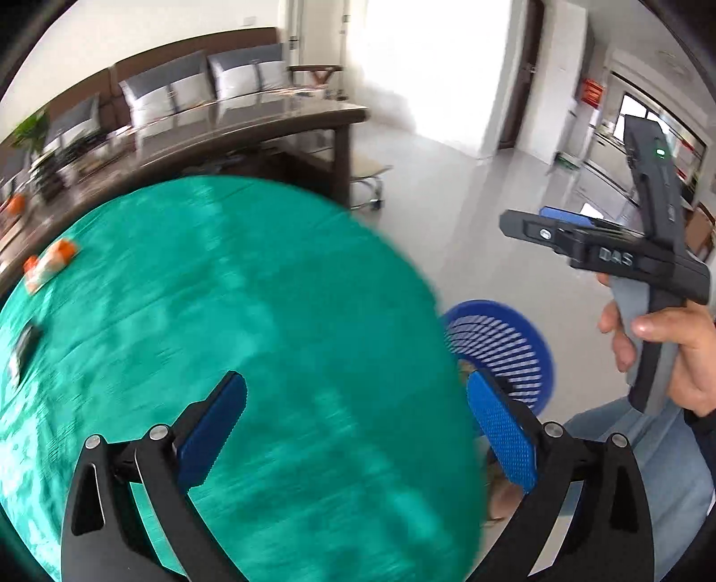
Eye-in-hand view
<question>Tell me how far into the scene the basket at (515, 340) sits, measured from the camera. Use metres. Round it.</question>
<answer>0.50</answer>
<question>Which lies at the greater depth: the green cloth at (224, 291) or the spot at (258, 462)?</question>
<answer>green cloth at (224, 291)</answer>
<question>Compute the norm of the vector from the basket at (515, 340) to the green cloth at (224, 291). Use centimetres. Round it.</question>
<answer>53</answer>
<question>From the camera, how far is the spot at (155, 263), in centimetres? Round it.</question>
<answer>21</answer>
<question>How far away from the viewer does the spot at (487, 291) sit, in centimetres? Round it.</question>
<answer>88</answer>
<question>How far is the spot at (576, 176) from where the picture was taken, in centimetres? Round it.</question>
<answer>247</answer>
